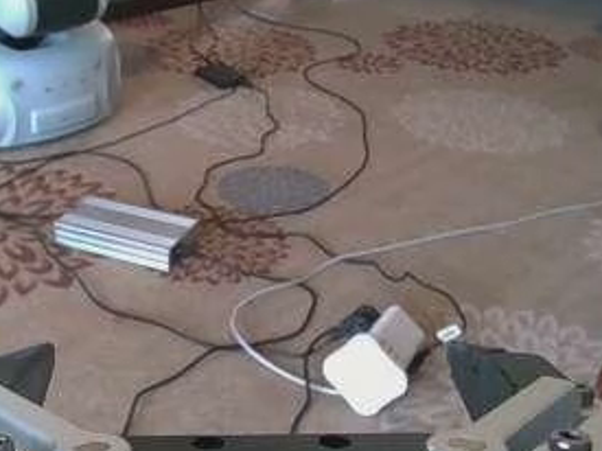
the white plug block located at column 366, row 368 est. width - 0.3 ft
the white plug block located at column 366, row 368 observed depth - 4.0 ft
